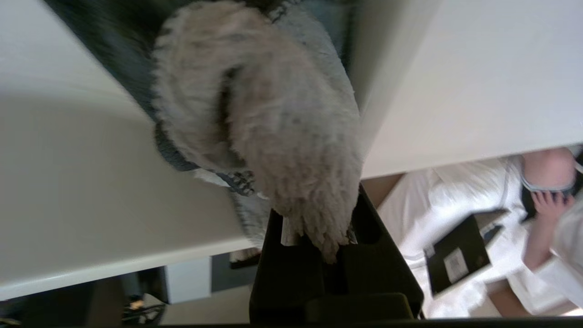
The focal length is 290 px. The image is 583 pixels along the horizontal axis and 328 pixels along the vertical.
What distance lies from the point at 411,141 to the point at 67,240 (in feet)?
0.768

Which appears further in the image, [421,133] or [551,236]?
[551,236]

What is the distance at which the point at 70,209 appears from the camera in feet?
0.540

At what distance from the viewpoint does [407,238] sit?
1.312m

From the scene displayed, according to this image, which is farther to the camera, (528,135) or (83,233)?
(528,135)

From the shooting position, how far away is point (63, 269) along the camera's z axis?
0.500 ft

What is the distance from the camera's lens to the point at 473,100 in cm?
20.7

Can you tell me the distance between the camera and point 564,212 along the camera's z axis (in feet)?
3.440

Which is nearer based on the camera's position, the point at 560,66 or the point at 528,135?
the point at 560,66

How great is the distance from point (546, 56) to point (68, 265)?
319 millimetres

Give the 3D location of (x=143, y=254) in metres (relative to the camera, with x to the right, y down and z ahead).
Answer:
(-0.085, 0.052, 0.167)

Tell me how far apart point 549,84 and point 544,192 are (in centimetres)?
110.0

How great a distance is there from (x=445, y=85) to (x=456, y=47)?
2.7cm

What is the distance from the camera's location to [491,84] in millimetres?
198

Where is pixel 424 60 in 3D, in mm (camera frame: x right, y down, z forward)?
(77, -60, 165)

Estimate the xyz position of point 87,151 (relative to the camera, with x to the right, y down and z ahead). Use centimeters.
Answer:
(-12.3, -0.8, 17.6)

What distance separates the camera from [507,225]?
1180 millimetres

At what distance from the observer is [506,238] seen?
122.2 cm

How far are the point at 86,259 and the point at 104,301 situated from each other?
180 millimetres

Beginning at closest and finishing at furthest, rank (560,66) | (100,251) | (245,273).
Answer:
(100,251) → (560,66) → (245,273)

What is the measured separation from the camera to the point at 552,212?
1.057 m

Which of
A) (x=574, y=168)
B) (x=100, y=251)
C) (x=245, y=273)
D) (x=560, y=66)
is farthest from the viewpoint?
(x=574, y=168)

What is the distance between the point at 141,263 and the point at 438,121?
0.220 meters
